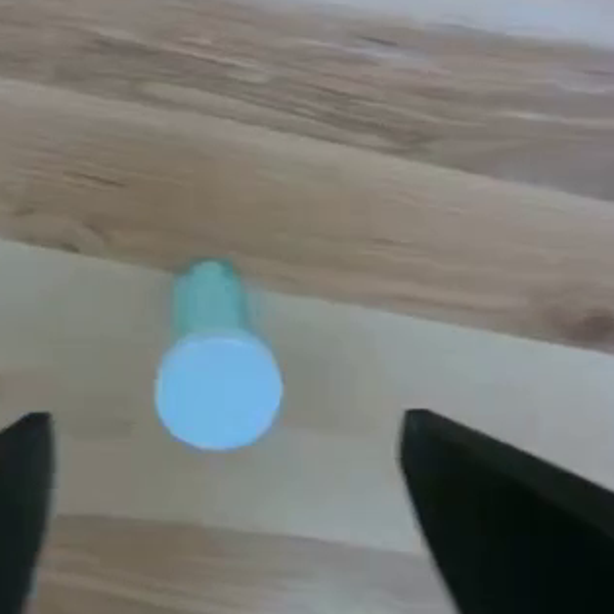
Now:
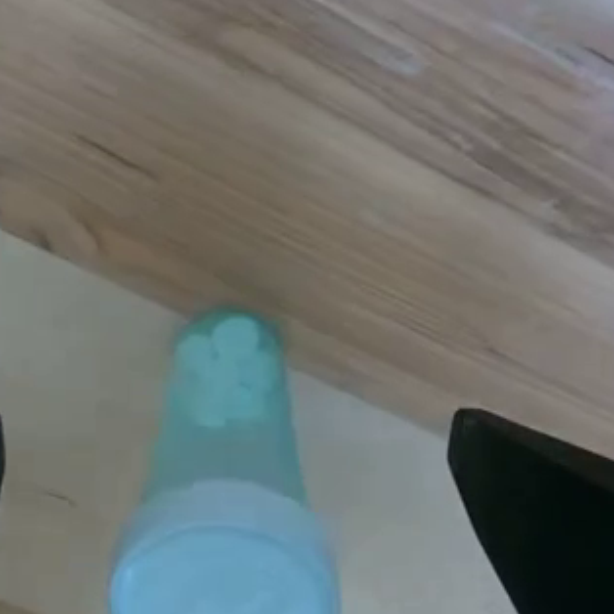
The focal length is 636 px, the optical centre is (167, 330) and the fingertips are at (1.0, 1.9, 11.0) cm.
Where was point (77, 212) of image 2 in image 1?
[86, 222]
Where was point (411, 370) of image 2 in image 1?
[327, 266]
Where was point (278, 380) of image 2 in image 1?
[241, 296]
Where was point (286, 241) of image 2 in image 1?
[222, 205]
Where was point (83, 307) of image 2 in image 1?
[105, 284]
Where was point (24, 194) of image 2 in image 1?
[50, 220]
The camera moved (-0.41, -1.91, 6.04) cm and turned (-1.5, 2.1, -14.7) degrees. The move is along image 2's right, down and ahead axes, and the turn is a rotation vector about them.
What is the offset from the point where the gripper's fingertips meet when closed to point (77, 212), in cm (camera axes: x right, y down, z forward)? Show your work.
In image 1: (86, 222)
Lens distortion: small
Without the rotation = (86, 222) rotated by (1.5, -2.1, 14.7) degrees = (95, 184)
Parallax in y = 184 - 212 = -28 px
Pixels from centre = 184 - 330 = -146 px
Depth = (focal length * move down - pixels from centre * move ahead) / parallax = (636 * (-1.91) - (-146) * 6.04) / (-28) = (-1214.76 - (-881.84)) / (-28) = -332.92 / (-28) = 11.9 cm
Right of the camera = (x - centre x) * depth / focal length = (77 - 167) * 11.9 / 636 = -1.7 cm
Down from the camera = (y - centre y) * depth / focal length = (212 - 330) * 11.9 / 636 = -2.2 cm
From the fingertips = (right, down, depth) - fingertips = (-1.7, -2.2, 11.9) - (1.0, 1.9, 11.0) = (-2.7, -4.1, 0.9) cm
Would closing now pinch that exact spot? no
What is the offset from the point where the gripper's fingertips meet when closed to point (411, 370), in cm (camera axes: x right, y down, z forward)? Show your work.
In image 1: (327, 266)
Lens distortion: small
Without the rotation = (327, 266) rotated by (1.5, -2.1, 14.7) degrees = (316, 289)
Parallax in x = 316 - 411 = -95 px
Pixels from centre = 316 - 167 = 149 px
Depth = (focal length * move right - pixels from centre * move ahead) / parallax = (636 * (-0.41) - 149 * 6.04) / (-95) = (-260.76 - 899.96) / (-95) = -1160.72 / (-95) = 12.2 cm
Right of the camera = (x - centre x) * depth / focal length = (411 - 167) * 12.2 / 636 = 4.7 cm
Down from the camera = (y - centre y) * depth / focal length = (370 - 330) * 12.2 / 636 = 0.8 cm
From the fingertips = (right, down, depth) - fingertips = (4.7, 0.8, 12.2) - (1.0, 1.9, 11.0) = (3.7, -1.1, 1.2) cm
Would closing now pinch that exact spot? no
